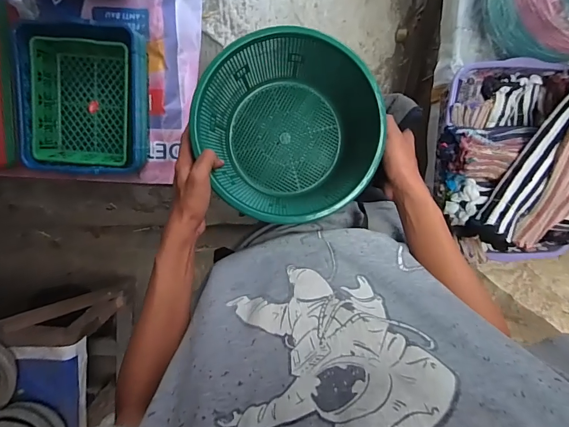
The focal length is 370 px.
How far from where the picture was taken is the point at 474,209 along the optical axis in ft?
2.50

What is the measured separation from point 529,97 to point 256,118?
65.0 cm

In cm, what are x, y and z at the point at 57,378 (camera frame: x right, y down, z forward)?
(-63.2, 45.9, 106.4)

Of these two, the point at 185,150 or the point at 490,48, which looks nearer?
the point at 185,150

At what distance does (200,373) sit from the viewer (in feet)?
1.16

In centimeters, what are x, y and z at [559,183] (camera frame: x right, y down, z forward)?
(54.6, -6.1, 73.8)

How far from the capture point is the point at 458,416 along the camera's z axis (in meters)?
0.27

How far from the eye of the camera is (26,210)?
4.677 ft

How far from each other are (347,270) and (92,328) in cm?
105.7

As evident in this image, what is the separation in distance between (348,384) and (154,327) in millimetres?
259

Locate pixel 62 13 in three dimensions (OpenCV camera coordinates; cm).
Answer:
(-55.1, -49.9, 91.7)

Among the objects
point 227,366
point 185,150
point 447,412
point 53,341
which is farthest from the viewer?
point 53,341

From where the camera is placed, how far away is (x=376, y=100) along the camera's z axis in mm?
492

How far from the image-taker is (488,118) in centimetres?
80.8

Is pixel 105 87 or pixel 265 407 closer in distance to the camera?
pixel 265 407

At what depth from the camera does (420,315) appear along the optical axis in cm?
37.6

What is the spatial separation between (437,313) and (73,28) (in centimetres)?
89.5

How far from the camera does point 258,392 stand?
1.046 feet

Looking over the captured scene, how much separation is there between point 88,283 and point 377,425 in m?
1.47

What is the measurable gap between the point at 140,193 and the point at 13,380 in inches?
26.77

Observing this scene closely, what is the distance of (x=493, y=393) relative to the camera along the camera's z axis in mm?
289

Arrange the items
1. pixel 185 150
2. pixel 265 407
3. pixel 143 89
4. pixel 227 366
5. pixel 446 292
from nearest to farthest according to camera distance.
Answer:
pixel 265 407, pixel 227 366, pixel 446 292, pixel 185 150, pixel 143 89

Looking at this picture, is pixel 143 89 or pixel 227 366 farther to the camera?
pixel 143 89
